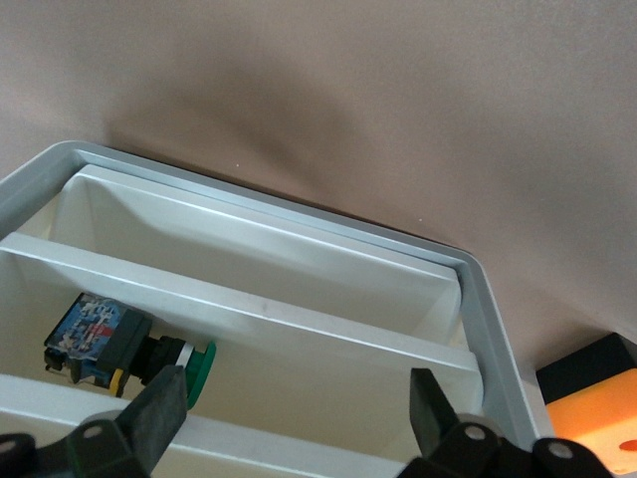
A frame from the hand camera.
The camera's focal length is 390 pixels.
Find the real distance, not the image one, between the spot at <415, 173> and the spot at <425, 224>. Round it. The distance is about 4 cm.
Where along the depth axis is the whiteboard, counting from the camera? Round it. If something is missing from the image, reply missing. missing
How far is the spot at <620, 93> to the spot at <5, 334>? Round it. That's roughly 33 cm.
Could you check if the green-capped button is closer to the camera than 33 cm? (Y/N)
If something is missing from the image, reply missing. Y
